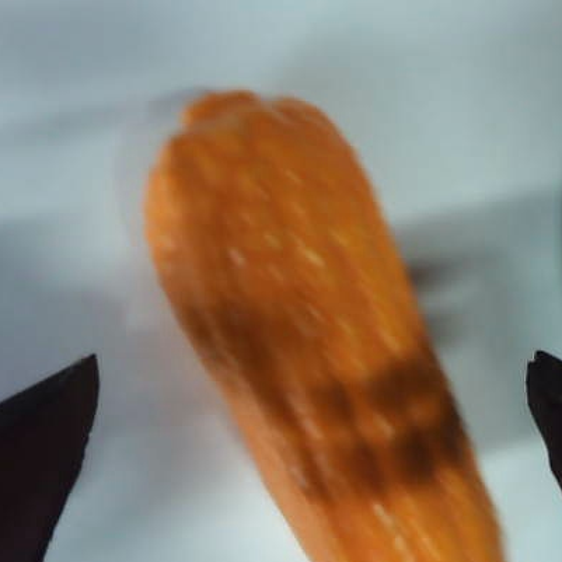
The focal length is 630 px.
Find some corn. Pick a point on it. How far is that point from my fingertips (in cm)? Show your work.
Where the fingertips would meet: at (315, 376), depth: about 13.3 cm
Corn: at (306, 373), depth: about 12.4 cm
Ahead = object depth - fingertip depth = 12.4 - 13.3 = -0.9 cm
Right of the fingertips: about -0.2 cm
Down from the fingertips: about -0.2 cm
Total distance = sqrt(ahead^2 + right^2 + down^2) = sqrt((-0.9)^2 + (-0.2)^2 + (-0.2)^2) = 0.9 cm
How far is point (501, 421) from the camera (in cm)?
18.2
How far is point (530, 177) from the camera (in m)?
0.189
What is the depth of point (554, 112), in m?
0.191
